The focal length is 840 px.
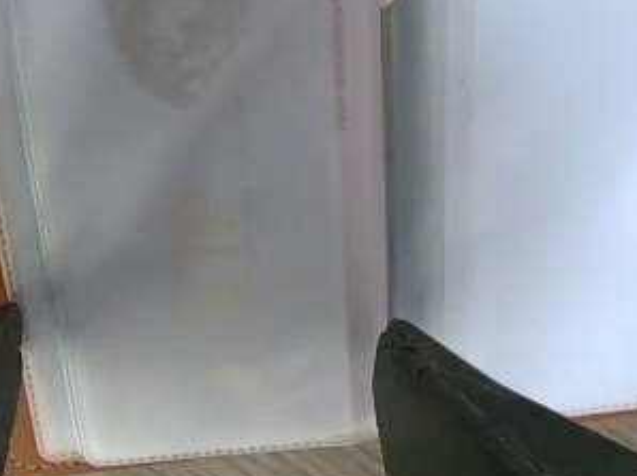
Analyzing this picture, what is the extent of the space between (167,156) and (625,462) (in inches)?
3.28

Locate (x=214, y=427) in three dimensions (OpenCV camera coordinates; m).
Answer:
(-0.020, 0.036, 0.158)

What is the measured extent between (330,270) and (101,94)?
0.050 meters

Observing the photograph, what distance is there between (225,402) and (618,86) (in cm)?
8.8

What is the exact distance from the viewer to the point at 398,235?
15.1 centimetres

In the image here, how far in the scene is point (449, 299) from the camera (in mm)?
156

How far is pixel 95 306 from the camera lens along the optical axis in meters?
0.146

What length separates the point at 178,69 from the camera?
13.4 centimetres

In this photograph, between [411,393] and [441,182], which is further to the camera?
[441,182]

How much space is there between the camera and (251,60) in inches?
5.34

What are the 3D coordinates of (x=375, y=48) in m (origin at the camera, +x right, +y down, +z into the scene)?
(0.009, -0.031, 0.139)

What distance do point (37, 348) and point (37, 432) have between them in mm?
17

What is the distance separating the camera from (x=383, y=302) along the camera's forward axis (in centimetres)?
15.5

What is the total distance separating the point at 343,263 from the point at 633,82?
58 mm

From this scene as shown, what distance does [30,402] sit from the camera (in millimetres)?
150

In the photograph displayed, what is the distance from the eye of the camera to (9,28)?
12.7cm

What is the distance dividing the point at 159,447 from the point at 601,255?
88 millimetres

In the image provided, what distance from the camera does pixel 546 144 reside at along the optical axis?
0.487ft

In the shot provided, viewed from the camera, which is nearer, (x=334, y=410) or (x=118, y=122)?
(x=118, y=122)

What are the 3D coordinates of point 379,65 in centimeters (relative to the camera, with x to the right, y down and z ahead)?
(1.0, -2.8, 14.0)
